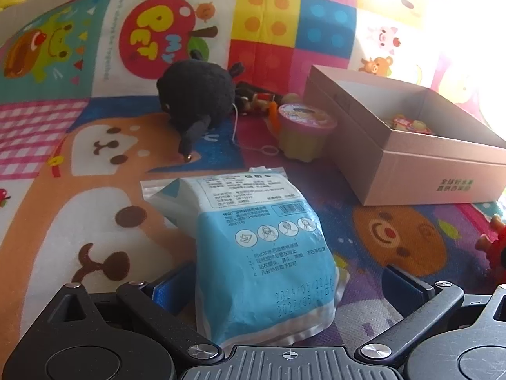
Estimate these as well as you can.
If you number the objects in this photo along a horizontal line so that the black plush toy gets a smaller number than the pink-lidded jelly cup, do you start counting from the left or right?
(A) left
(B) right
=> (A) left
Would denying that the pink-lidded jelly cup is to the left of the black plush toy be a mistake?
(A) yes
(B) no
=> (B) no
